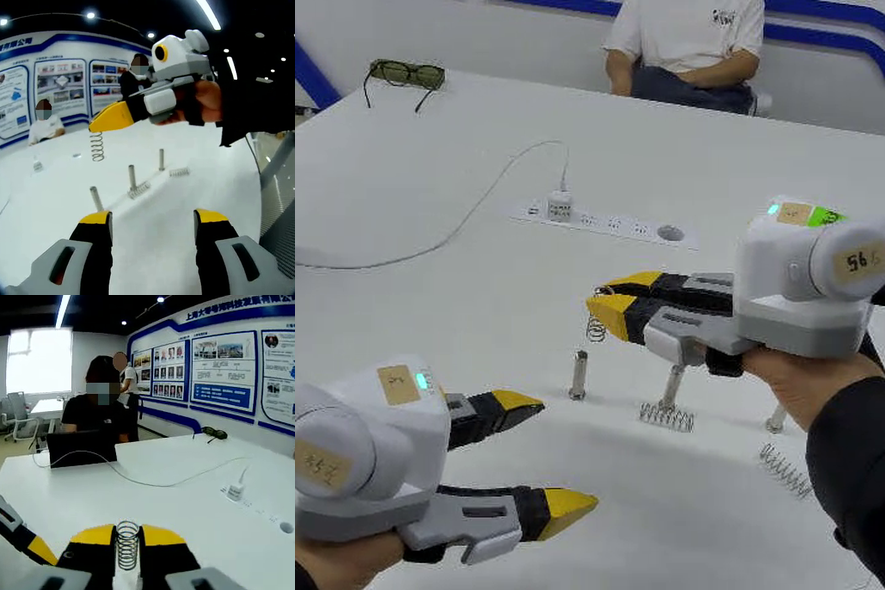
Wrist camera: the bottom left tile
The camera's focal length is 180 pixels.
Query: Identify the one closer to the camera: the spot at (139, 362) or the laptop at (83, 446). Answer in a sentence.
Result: In the depth comparison of the spot at (139, 362) and the laptop at (83, 446), the closer one is the laptop at (83, 446).
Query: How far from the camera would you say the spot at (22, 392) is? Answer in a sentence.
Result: The camera is separated from the spot at (22, 392) by 3.51 m.
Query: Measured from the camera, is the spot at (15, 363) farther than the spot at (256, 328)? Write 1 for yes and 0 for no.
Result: 1
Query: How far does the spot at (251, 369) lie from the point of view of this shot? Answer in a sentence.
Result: The spot at (251, 369) appears at a camera distance of 1.83 m.
